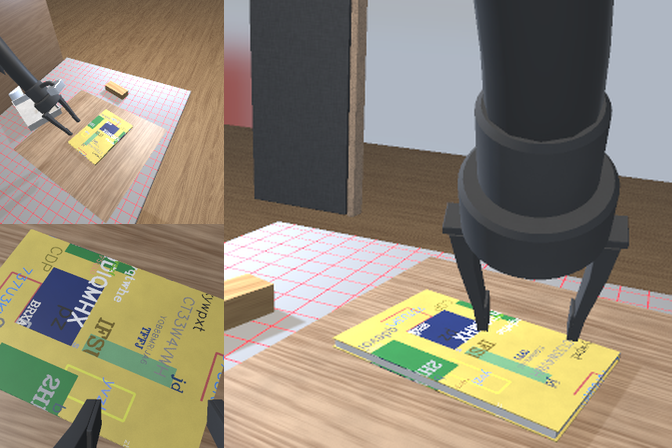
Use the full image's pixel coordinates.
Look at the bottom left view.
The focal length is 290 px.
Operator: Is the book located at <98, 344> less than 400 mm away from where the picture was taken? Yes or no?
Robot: yes
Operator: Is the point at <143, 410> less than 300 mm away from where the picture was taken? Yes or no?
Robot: yes
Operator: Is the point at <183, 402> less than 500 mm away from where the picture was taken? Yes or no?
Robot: yes
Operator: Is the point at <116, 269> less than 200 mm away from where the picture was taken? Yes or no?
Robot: no
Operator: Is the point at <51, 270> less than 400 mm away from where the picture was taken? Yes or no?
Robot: yes
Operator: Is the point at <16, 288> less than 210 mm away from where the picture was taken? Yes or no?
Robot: no
